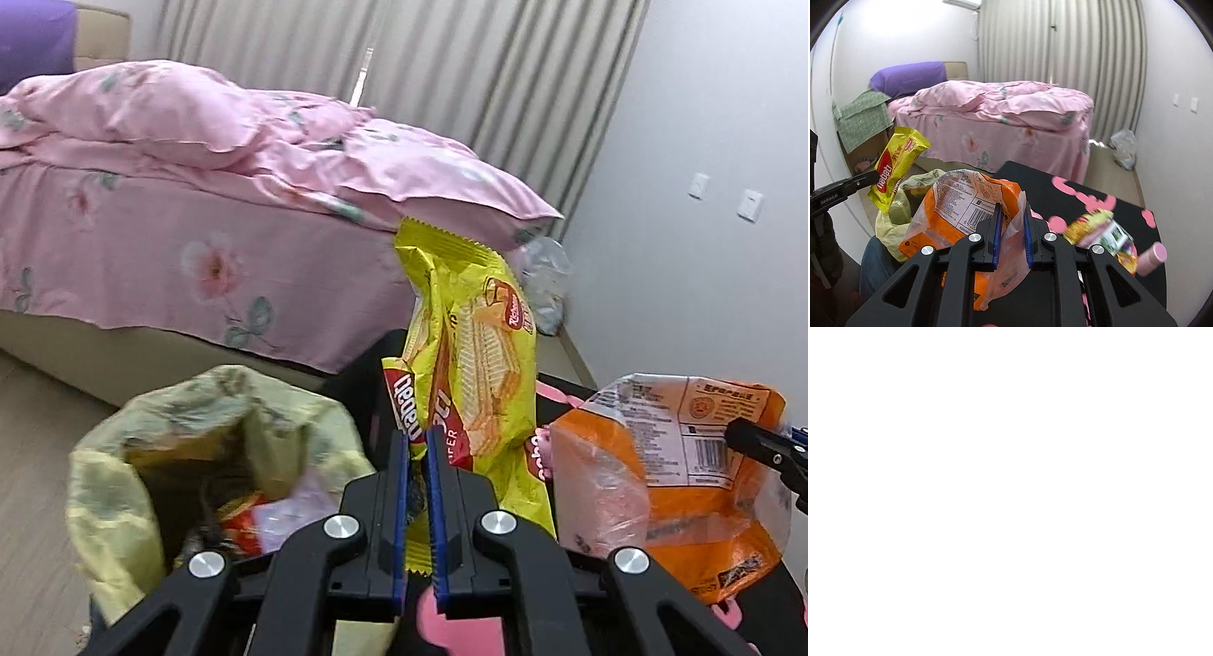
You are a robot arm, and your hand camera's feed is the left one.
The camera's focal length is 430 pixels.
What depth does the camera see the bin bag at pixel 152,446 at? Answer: 25.7 cm.
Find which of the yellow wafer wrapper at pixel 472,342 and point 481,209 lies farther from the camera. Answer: Point 481,209.
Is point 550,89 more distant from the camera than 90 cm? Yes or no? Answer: Yes.
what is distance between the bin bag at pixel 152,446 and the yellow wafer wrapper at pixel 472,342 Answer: 24.6 cm.
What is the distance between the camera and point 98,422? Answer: 76.5 cm.
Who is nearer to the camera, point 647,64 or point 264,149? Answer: Point 264,149.
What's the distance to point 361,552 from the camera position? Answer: 7.3 cm.
